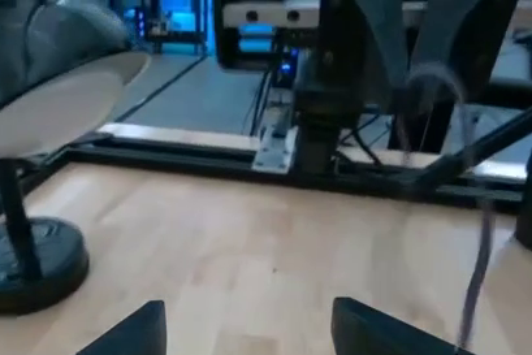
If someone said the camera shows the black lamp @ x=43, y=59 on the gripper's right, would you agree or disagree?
disagree
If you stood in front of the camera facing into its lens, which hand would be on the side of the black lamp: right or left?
right
